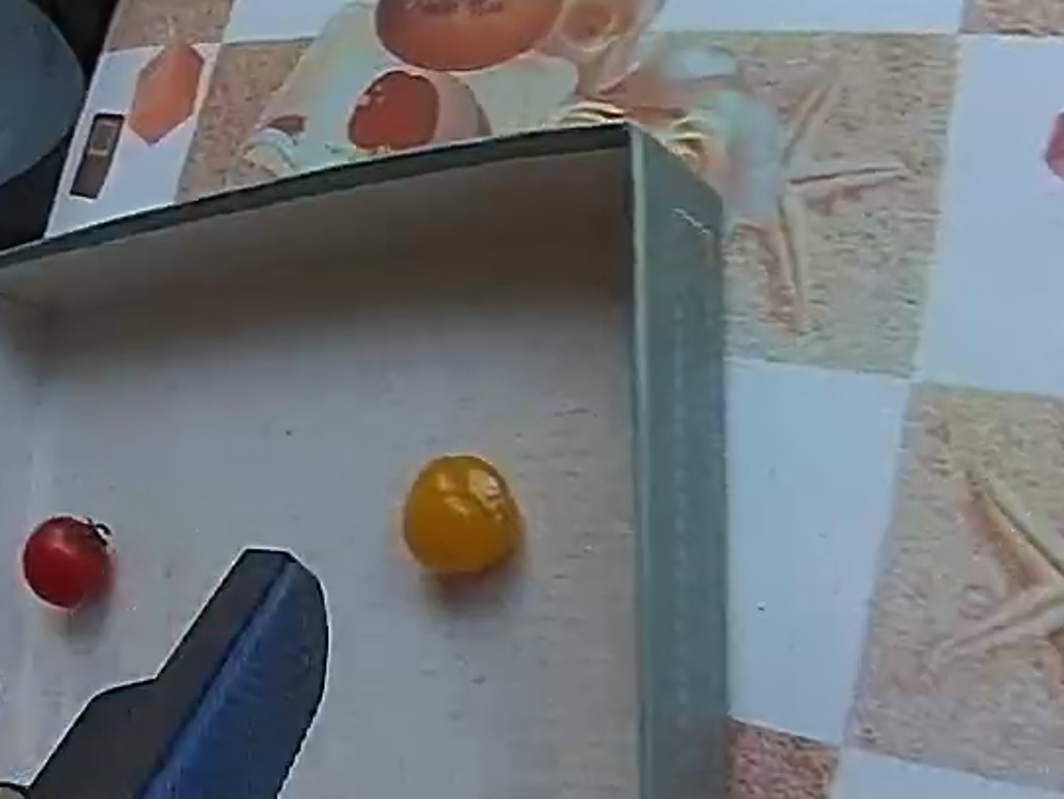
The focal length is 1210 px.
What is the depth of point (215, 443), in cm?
26.2
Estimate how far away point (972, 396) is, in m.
0.198
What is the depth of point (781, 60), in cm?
23.1
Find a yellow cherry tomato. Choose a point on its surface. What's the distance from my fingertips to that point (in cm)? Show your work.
Where the fingertips would meet: pixel (713, 588), depth ≈ 12.9 cm
Yellow cherry tomato: pixel (465, 522), depth ≈ 21.1 cm
Ahead = object depth - fingertip depth = 21.1 - 12.9 = 8.2 cm
Right of the fingertips ≈ -4.4 cm
Down from the fingertips ≈ 1.1 cm
Total distance = sqrt(ahead^2 + right^2 + down^2) = sqrt(8.2^2 + (-4.4)^2 + 1.1^2) = 9.4 cm
